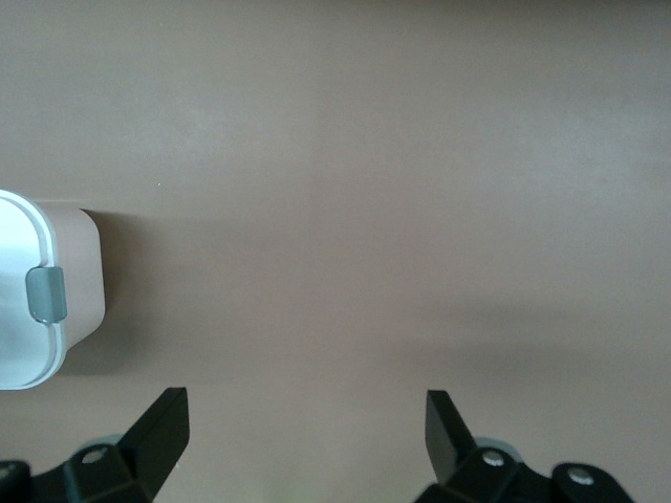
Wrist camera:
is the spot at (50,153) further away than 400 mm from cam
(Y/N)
Y
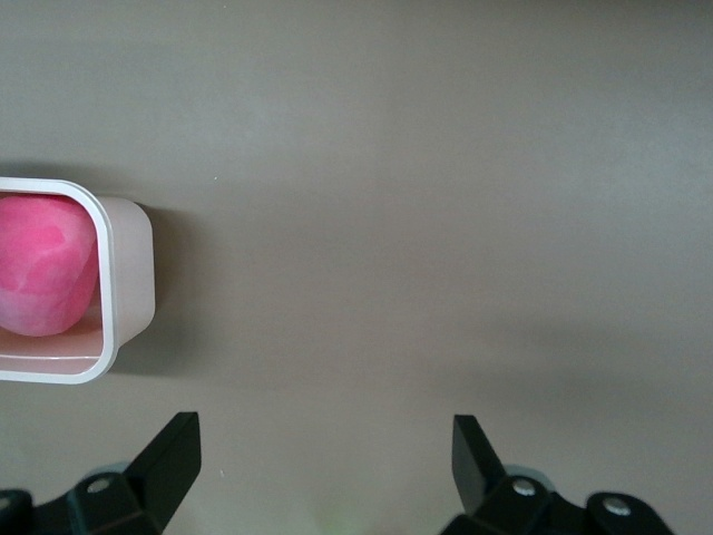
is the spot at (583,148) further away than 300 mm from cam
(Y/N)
Y
